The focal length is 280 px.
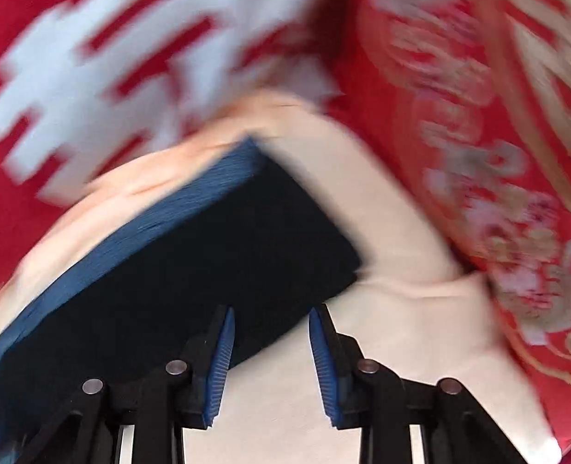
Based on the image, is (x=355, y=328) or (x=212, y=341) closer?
(x=212, y=341)

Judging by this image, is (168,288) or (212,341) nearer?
(212,341)

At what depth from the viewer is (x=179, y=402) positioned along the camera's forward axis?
0.063 m

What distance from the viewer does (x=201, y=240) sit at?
23.0cm

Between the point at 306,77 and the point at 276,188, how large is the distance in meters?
0.149

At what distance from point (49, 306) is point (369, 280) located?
311mm

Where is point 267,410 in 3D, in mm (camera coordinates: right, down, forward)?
(-12, 126, 172)

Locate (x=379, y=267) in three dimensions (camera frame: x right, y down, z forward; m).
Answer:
(0.068, 0.025, 0.199)

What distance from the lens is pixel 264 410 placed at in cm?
17.2

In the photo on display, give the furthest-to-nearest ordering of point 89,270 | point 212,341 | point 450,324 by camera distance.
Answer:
point 89,270, point 450,324, point 212,341

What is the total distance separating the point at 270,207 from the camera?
0.233 m

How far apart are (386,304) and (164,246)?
18.6 centimetres

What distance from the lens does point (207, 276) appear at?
0.217 m

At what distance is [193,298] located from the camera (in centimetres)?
21.2

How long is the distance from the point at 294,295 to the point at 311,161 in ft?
0.386

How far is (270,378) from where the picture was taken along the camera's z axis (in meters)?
0.181

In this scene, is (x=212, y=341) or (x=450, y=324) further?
(x=450, y=324)

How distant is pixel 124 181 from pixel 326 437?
11.64 inches

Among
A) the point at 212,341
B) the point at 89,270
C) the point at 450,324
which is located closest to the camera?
the point at 212,341

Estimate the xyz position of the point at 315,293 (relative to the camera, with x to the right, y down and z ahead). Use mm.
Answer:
(21, 44, 200)

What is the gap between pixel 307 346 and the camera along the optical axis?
0.186 metres

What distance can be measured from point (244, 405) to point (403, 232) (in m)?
0.176

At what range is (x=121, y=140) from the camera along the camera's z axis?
0.240m
